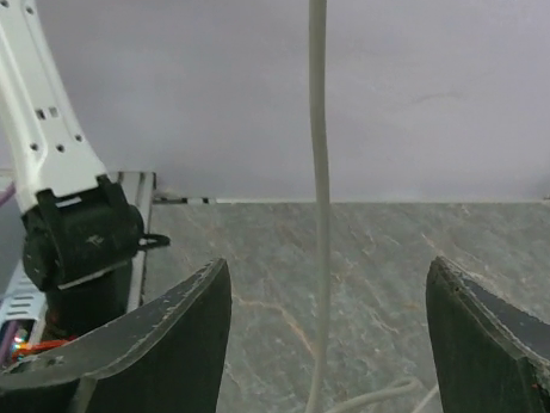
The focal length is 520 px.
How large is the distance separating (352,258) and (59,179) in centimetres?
35.9

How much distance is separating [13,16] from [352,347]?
1.370ft

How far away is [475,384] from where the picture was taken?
0.095 metres

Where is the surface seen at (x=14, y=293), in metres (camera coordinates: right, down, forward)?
(-0.260, 0.088, 0.552)

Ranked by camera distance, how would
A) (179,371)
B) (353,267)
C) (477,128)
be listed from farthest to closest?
1. (477,128)
2. (353,267)
3. (179,371)

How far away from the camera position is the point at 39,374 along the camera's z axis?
0.072 metres

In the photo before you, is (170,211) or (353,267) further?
(170,211)

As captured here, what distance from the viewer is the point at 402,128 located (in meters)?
0.809

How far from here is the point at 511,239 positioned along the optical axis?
71.6cm

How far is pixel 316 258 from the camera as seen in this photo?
0.640 meters

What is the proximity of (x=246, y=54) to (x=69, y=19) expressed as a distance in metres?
0.222

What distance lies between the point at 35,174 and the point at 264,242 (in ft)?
1.012

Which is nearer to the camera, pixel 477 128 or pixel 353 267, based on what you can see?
pixel 353 267

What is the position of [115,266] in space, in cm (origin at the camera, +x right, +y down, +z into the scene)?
(-13.6, 5.2, 46.2)

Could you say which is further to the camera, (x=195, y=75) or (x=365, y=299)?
(x=195, y=75)

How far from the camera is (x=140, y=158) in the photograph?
0.783 m

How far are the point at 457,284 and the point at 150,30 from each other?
660 millimetres

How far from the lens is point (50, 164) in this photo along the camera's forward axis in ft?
1.393

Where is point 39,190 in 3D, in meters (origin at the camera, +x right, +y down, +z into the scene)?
(-0.178, -0.012, 0.417)

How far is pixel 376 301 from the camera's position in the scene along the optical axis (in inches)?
22.94

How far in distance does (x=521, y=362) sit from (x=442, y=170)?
2.725ft

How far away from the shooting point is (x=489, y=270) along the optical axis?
0.650m

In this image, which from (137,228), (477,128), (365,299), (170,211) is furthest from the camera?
(477,128)
